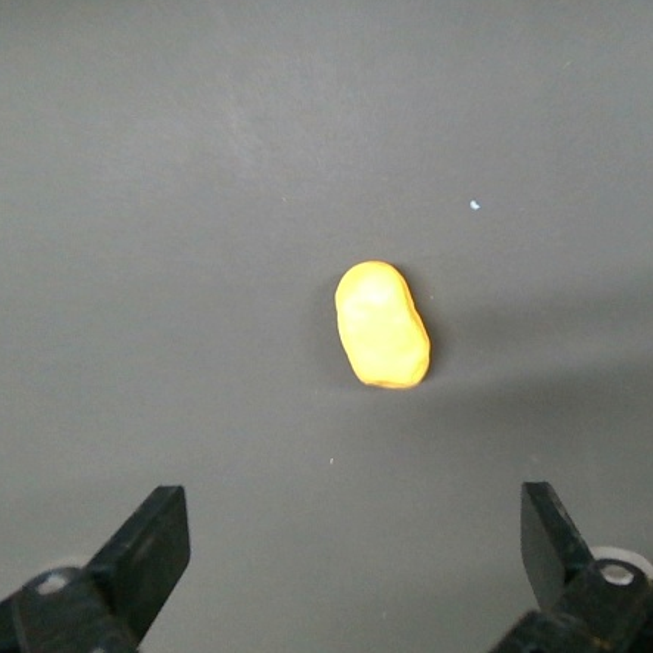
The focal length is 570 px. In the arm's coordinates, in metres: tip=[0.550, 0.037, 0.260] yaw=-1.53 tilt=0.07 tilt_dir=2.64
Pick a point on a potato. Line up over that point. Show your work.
Potato: pixel (383, 326)
Spot straight below the gripper: (389, 347)
Offset right in the picture ≈ -0.002 m
Offset up in the picture ≈ 0.015 m
Picture right, in the arm's axes = (cos(yaw), sin(yaw)) = (cos(-1.53), sin(-1.53)) = (0.041, -0.999)
Picture up, in the arm's axes = (-sin(yaw), cos(yaw)) = (0.999, 0.041)
Move = offset right * picture right + offset up * picture up = -0.002 * (0.041, -0.999) + 0.015 * (0.999, 0.041) = (0.015, 0.003) m
New position = tip + move = (0.550, 0.037) + (0.015, 0.003) = (0.565, 0.040) m
Length of the move = sqrt(0.015^2 + 0.003^2) = 0.015 m
Lined up before moving (within 0.02 m)? 0.015 < 0.02, so yes
